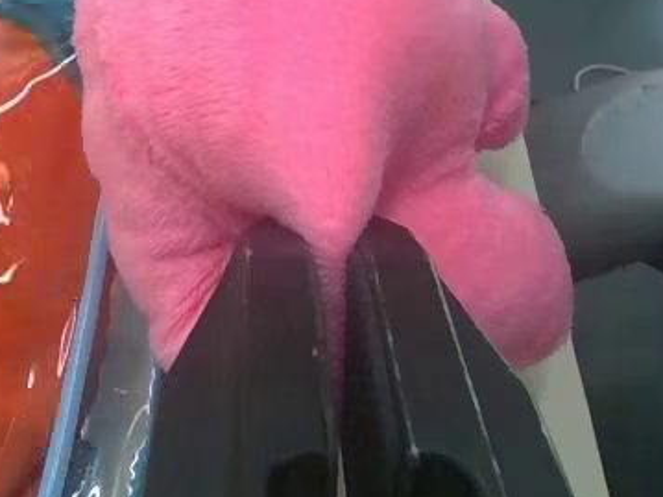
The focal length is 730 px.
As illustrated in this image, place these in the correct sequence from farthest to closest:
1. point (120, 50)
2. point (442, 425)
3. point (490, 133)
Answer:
1. point (490, 133)
2. point (120, 50)
3. point (442, 425)

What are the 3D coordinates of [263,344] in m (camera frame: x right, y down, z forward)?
(-0.006, 0.009, 0.067)

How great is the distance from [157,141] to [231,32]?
16 mm

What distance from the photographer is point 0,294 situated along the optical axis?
0.435 ft

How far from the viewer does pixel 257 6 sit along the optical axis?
84 mm

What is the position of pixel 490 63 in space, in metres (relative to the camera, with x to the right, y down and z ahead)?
(0.025, -0.029, 0.116)

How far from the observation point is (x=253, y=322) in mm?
69

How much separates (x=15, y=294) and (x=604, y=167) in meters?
0.261

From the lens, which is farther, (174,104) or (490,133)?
(490,133)

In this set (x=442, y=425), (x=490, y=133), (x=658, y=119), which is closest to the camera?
(x=442, y=425)

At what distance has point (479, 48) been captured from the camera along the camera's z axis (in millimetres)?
109

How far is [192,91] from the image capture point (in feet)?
0.274

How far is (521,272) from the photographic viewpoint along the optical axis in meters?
0.116

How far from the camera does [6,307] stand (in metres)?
0.132

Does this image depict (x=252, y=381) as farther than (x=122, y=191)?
No

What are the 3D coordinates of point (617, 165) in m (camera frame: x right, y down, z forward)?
(0.122, -0.036, 0.319)

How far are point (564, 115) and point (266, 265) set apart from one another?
0.295m

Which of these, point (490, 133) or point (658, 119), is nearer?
point (490, 133)

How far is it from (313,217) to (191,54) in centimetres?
2.4

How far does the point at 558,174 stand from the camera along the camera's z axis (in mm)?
327

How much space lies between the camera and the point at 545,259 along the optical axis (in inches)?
4.71

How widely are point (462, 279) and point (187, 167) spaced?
4.5 cm
